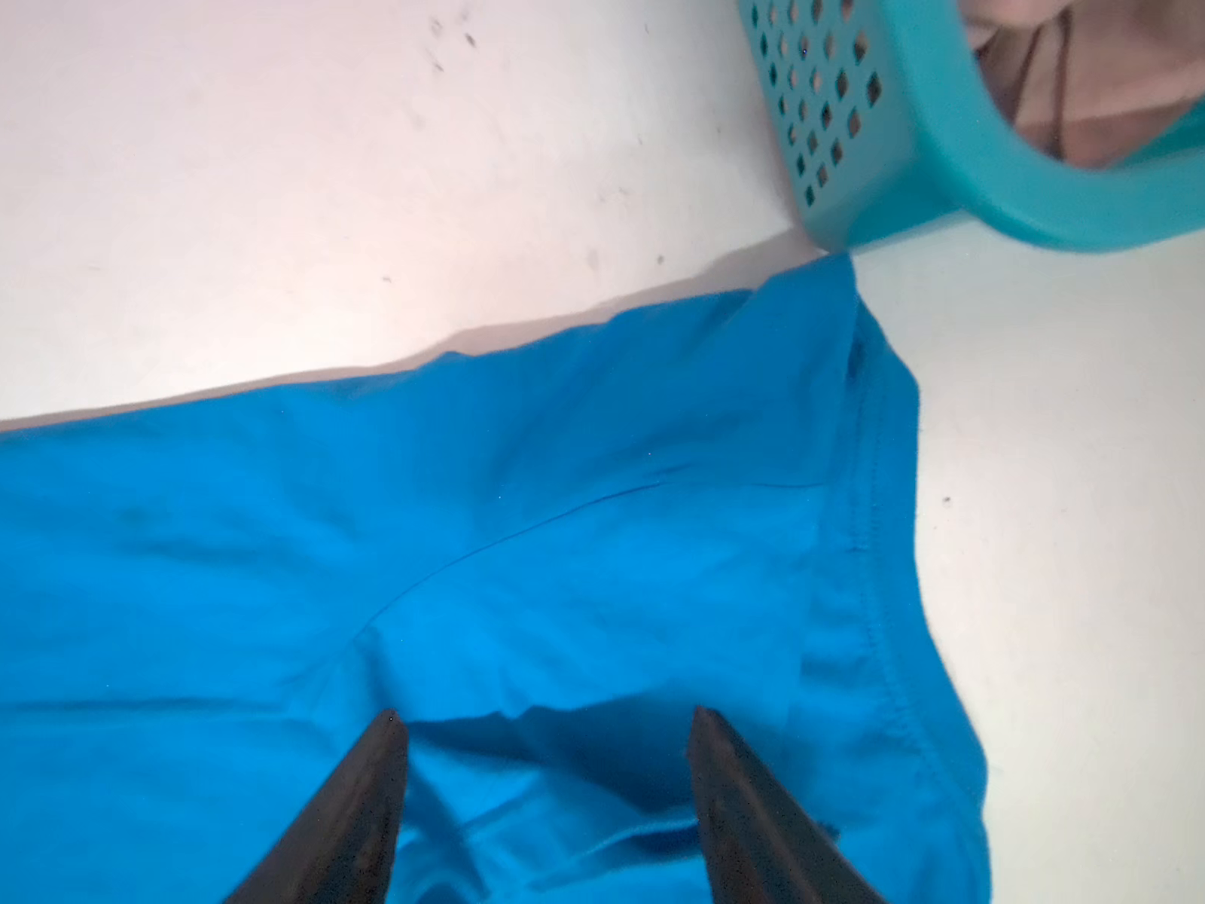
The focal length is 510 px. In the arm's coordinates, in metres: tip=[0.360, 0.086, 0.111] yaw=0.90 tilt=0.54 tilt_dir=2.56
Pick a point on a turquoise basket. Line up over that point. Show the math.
Turquoise basket: pixel (1020, 196)
Spot straight below the gripper: (550, 617)
Gap right in the image ≈ 0.087 m
Gap up in the image ≈ 0.092 m
Image right, in the arm's axes = (cos(yaw), sin(yaw)) = (cos(0.90), sin(0.90)) = (0.622, 0.783)
Image up, in the arm's axes = (-sin(yaw), cos(yaw)) = (-0.783, 0.622)
Move = gap right × image right + gap up × image up = 0.087 × (0.622, 0.783) + 0.092 × (-0.783, 0.622) = (-0.018, 0.125) m
New position = tip + move = (0.360, 0.086) + (-0.018, 0.125) = (0.342, 0.211) m
Distance to move = √((-0.018)² + 0.125²) = 0.126 m
Lined up already (within 0.02 m)? 0.126 ≥ 0.02, so no
